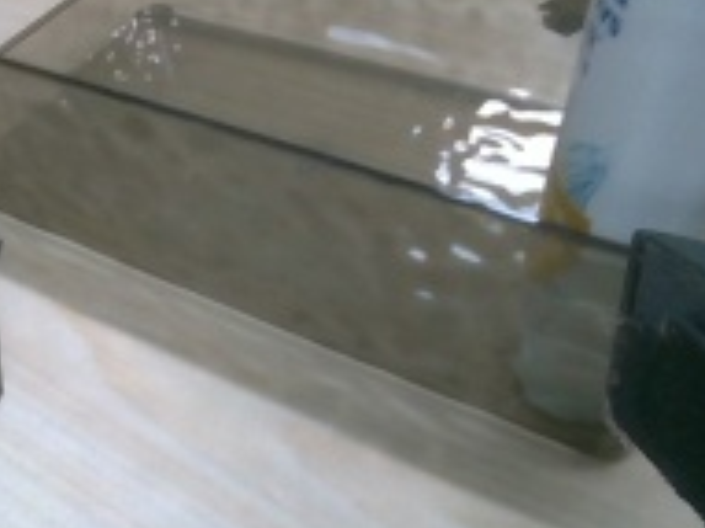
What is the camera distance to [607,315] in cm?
18.6

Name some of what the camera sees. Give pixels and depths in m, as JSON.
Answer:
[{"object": "bottle", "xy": [703, 9], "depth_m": 0.143}]

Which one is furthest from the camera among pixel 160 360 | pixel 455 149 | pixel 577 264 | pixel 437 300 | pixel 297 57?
pixel 297 57

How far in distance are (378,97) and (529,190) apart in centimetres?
7.6

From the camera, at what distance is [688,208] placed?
0.569 feet

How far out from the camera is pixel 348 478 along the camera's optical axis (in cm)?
21.9

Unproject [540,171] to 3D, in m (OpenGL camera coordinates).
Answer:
(0.067, 0.034, -0.302)

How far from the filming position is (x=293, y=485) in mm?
217

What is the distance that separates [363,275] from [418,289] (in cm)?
1.5

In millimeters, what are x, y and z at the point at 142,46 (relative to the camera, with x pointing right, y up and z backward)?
(-97, 101, -357)

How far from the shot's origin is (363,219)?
7.78 inches

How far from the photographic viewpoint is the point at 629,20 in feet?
0.502

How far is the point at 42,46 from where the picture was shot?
1.043 ft

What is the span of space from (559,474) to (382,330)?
0.190 ft

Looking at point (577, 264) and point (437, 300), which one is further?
point (437, 300)

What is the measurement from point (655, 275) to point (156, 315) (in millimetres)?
185

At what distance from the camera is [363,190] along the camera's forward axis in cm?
18.9

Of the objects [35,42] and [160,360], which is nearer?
[160,360]
